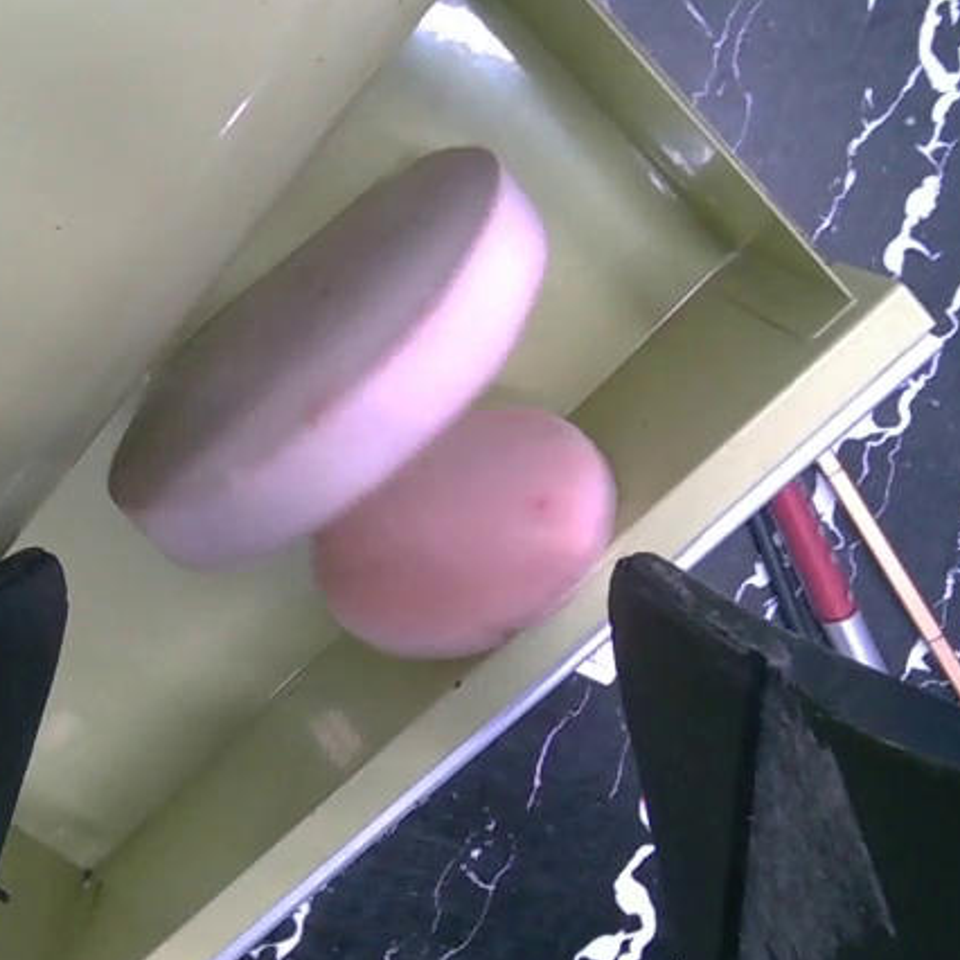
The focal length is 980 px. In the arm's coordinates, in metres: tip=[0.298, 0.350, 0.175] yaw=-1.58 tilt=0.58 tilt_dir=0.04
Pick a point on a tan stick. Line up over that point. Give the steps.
Tan stick: pixel (882, 548)
Where the gripper would land: (342, 506)
Error right in the image: about 0.168 m
Error up in the image: about -0.061 m
Image right, in the arm's axes = (cos(yaw), sin(yaw)) = (cos(-1.58), sin(-1.58)) = (-0.009, -1.000)
Image up, in the arm's axes = (-sin(yaw), cos(yaw)) = (1.000, -0.009)
Move = error right * image right + error up * image up = 0.168 * (-0.009, -1.000) + (-0.061) * (1.000, -0.009) = (-0.063, -0.167) m
New position = tip + move = (0.298, 0.350) + (-0.063, -0.167) = (0.235, 0.183) m
Distance to move = sqrt((-0.063)^2 + (-0.167)^2) = 0.178 m
Lined up before the move (within 0.02 m)? 0.178 >= 0.02, so no
